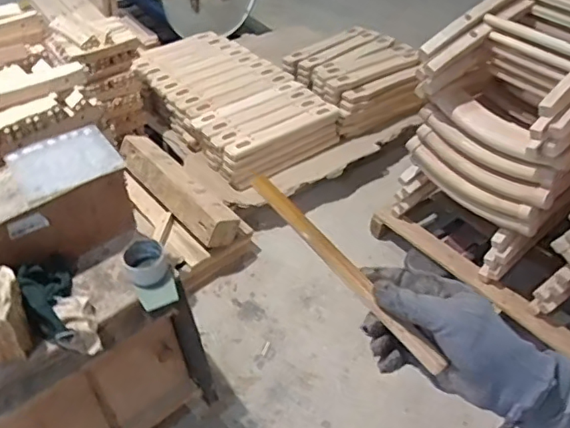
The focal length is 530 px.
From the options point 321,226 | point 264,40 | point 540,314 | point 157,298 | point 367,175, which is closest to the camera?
point 157,298

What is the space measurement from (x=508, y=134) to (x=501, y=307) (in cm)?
54.2

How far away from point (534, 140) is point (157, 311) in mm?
984

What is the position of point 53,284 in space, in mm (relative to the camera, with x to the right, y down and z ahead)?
(-449, 137, 1005)

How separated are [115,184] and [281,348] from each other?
0.816 metres

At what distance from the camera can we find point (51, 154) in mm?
1086

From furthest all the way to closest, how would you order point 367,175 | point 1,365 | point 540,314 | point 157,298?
point 367,175
point 540,314
point 157,298
point 1,365

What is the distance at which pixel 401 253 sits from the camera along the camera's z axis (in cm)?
199.2

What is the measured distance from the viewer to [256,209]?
1940 millimetres

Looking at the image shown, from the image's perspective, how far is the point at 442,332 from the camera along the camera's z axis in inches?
15.27

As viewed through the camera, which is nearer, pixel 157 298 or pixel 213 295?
pixel 157 298

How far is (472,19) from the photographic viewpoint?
59.36 inches

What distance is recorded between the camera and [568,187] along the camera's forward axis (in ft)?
4.566

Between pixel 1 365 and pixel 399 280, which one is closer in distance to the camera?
pixel 399 280

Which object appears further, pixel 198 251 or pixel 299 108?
pixel 299 108

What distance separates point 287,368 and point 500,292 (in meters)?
0.684

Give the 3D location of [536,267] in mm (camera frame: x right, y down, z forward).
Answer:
(804, 172, 1753)

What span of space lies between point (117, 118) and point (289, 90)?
0.707 meters

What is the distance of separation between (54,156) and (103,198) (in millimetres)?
148

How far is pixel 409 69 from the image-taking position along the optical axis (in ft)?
7.323

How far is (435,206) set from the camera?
6.703 ft

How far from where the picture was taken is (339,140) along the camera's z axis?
2.175 m

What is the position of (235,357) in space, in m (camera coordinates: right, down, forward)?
(-0.149, 0.430, 1.586)
